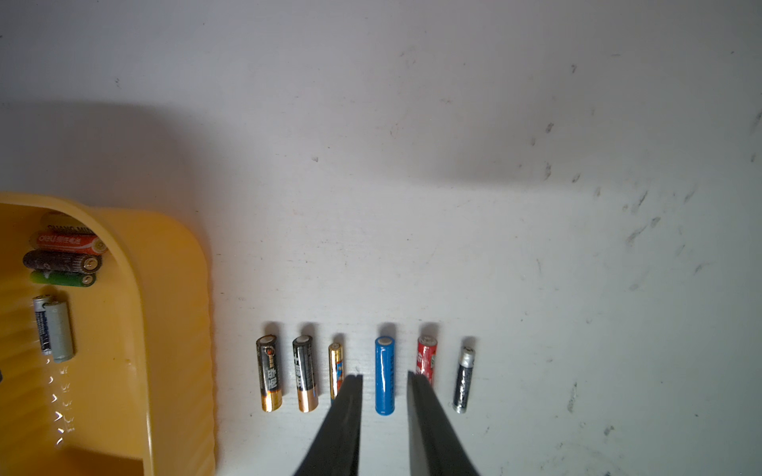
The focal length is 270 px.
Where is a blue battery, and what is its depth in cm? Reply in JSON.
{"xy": [384, 359], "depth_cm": 17.8}
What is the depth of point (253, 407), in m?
0.205
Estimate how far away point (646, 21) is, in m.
0.154
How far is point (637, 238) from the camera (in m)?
0.168
